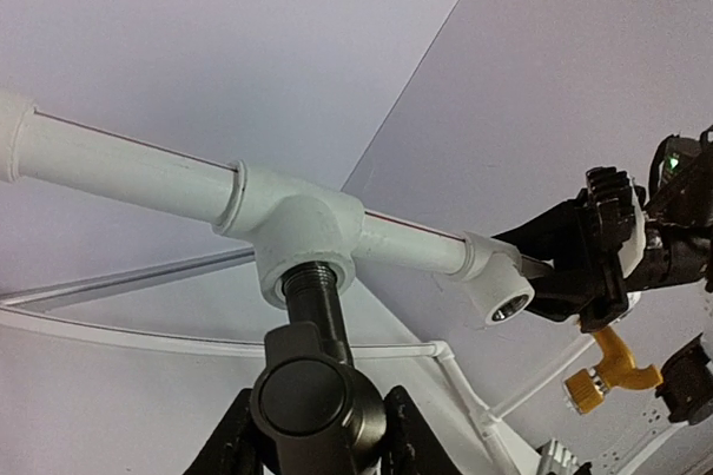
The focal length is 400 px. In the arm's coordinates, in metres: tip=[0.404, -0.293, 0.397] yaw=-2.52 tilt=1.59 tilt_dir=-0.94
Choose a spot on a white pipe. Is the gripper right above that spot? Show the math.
White pipe: at (70, 154)
Going straight down, the gripper lands: below the image
Offset right in the image ≈ -0.105 m
Offset up in the image ≈ 0.053 m
Image right, in the arm's axes = (cos(yaw), sin(yaw)) = (cos(-2.52), sin(-2.52)) = (-0.813, -0.582)
Image up, in the arm's axes = (-sin(yaw), cos(yaw)) = (0.582, -0.813)
Move = offset right · image right + offset up · image up = -0.105 · (-0.813, -0.582) + 0.053 · (0.582, -0.813) = (0.116, 0.018) m
Target = tip + move = (0.404, -0.293) + (0.116, 0.018) = (0.520, -0.275) m
Distance to move = √(0.116² + 0.018²) = 0.117 m
Lined up (within 0.02 m)? 0.117 ≥ 0.02, so no
